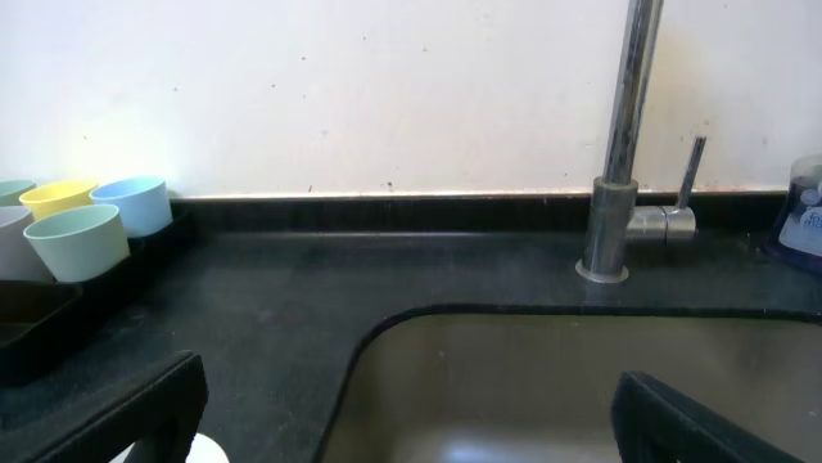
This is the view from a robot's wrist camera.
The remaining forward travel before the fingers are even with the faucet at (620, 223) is 24 cm.
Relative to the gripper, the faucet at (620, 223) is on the right.
